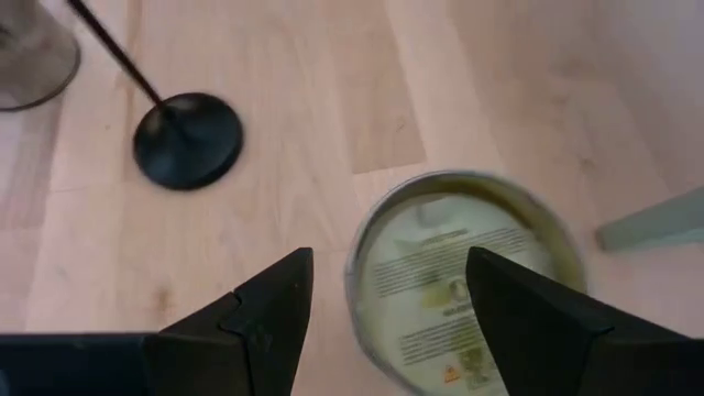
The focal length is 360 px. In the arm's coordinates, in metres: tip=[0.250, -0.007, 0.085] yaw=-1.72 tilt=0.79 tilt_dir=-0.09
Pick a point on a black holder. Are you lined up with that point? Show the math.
Black holder: pixel (188, 139)
Spot straight below the gripper: (381, 306)
Offset right in the image ≈ -0.118 m
Offset up in the image ≈ 0.098 m
Image right, in the arm's axes = (cos(yaw), sin(yaw)) = (cos(-1.72), sin(-1.72)) = (-0.149, -0.989)
Image up, in the arm's axes = (-sin(yaw), cos(yaw)) = (0.989, -0.149)
Move = offset right × image right + offset up × image up = -0.118 × (-0.149, -0.989) + 0.098 × (0.989, -0.149) = (0.115, 0.102) m
Target = tip + move = (0.250, -0.007) + (0.115, 0.102) = (0.365, 0.095) m
Length of the move = √(0.115² + 0.102²) = 0.154 m
Lined up (within 0.02 m)? 0.154 ≥ 0.02, so no
